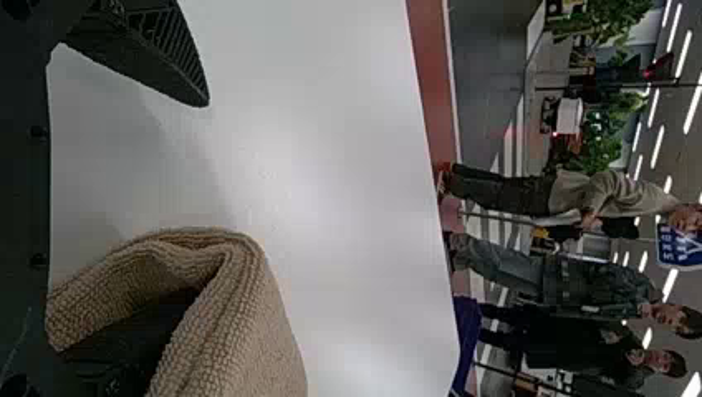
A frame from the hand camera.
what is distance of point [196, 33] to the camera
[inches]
It's roughly 7.5 inches from the lens.
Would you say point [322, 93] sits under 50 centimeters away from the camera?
Yes
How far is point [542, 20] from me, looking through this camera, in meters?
About 5.884 meters from the camera.
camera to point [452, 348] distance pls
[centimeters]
About 70.4 centimeters from the camera.
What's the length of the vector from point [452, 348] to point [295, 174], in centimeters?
Looks like 58.9 centimeters.
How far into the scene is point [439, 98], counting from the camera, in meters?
2.841 meters, roughly.
